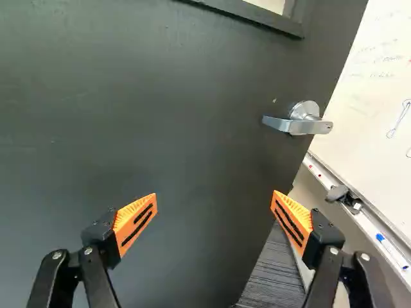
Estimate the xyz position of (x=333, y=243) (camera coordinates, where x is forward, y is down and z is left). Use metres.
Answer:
(0.113, 0.062, -0.092)

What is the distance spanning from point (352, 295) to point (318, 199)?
3.983 ft

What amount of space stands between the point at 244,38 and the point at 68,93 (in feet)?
0.931

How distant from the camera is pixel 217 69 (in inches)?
10.37

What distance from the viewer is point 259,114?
1.083 ft

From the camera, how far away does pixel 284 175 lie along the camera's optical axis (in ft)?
1.463

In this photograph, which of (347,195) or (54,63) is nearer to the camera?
(54,63)

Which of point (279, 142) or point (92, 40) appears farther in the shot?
point (279, 142)

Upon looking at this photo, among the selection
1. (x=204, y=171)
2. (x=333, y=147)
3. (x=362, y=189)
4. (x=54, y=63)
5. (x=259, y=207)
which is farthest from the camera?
(x=333, y=147)

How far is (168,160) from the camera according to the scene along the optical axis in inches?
12.34

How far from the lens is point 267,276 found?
0.989 metres

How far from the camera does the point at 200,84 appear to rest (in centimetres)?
26.6

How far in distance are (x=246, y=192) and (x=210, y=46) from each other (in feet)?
1.142

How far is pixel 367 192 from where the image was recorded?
61.1 centimetres

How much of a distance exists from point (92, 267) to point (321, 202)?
1.289 m

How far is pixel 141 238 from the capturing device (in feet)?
1.258

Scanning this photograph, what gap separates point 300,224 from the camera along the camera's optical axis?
4.95 inches

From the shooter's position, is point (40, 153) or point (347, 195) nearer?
point (40, 153)

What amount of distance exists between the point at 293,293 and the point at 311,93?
1.159 meters

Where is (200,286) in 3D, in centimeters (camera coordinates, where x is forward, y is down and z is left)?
(60.6, 50.0, 4.2)

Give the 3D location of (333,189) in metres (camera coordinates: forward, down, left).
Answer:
(0.698, 0.127, -0.564)

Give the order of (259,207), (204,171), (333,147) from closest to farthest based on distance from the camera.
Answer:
(204,171) < (259,207) < (333,147)

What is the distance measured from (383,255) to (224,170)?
584mm
